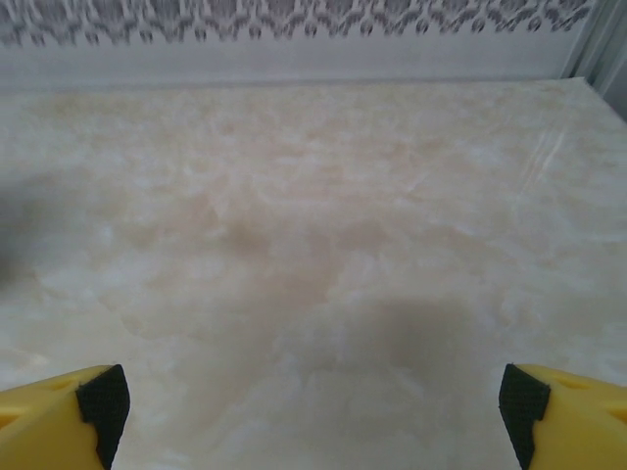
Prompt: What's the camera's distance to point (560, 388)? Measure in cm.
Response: 7.5 cm

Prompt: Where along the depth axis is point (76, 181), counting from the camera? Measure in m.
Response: 0.318 m

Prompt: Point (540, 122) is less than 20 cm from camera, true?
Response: No

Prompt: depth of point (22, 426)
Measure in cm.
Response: 6.4 cm

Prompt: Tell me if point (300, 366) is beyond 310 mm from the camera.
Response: No

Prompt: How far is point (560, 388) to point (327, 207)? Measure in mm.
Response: 226 mm

